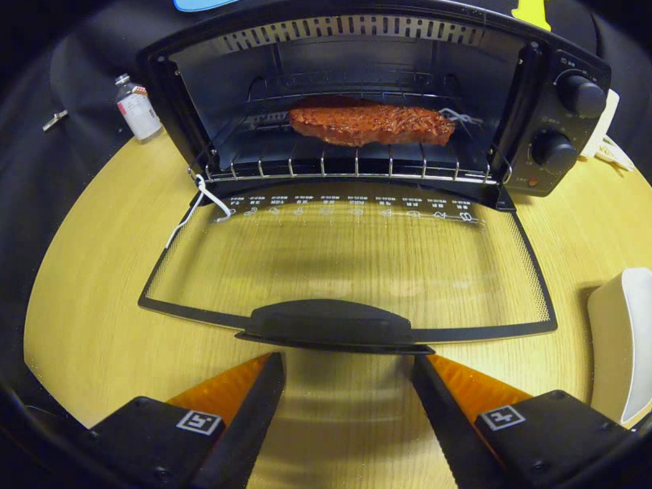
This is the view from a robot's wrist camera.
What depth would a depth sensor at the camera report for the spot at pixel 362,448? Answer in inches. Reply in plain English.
The spot at pixel 362,448 sits about 4 inches away.
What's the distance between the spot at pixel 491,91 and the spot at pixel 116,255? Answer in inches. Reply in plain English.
Close to 16 inches.
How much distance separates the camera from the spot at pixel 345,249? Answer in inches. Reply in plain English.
8 inches, roughly.
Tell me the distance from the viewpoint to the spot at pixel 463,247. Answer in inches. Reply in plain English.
Roughly 7 inches.
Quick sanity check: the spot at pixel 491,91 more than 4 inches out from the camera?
yes
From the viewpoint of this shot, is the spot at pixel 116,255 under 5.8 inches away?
no
